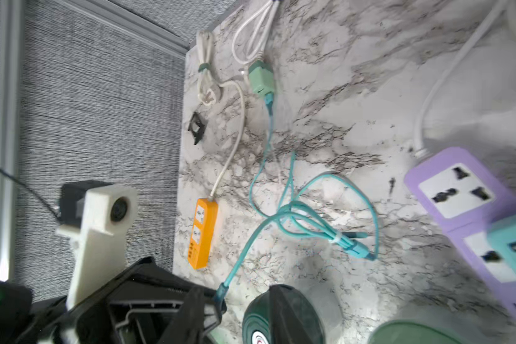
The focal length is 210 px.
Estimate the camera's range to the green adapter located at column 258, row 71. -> 0.351m
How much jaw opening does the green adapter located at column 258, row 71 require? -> 0.042m
